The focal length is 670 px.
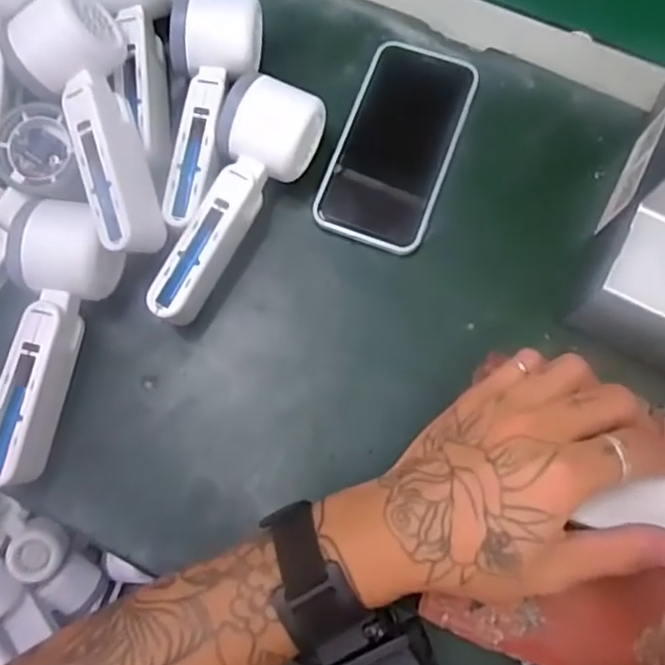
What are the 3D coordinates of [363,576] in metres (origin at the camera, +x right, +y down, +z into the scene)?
(0.014, 0.111, 0.325)

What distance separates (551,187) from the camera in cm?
43.3

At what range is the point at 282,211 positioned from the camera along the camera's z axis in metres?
0.434

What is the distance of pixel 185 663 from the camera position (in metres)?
0.321

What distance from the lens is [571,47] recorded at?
0.447 meters

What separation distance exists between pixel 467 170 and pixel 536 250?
0.069 m

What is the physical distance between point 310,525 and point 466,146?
25.8cm

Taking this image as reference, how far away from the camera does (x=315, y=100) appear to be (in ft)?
1.335

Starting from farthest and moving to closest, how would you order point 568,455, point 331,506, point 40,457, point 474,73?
1. point 474,73
2. point 40,457
3. point 331,506
4. point 568,455

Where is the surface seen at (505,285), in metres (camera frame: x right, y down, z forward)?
(0.109, -0.031, 0.425)

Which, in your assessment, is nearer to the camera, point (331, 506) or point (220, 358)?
point (331, 506)

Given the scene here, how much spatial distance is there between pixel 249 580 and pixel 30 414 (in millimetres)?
155

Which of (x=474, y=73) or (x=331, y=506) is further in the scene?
(x=474, y=73)

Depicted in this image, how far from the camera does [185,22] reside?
409mm

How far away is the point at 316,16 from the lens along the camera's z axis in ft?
1.515

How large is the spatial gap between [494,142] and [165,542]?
12.60 inches

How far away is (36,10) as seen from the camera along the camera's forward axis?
14.52 inches

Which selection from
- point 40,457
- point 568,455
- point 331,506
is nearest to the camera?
point 568,455

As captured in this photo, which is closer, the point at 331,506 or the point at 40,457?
the point at 331,506

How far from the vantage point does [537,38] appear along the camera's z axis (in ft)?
1.473

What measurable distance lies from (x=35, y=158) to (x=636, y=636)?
16.46 inches

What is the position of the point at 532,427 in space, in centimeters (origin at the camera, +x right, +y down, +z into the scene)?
(9.3, 4.3, 31.9)

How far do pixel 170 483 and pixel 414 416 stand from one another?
0.149m
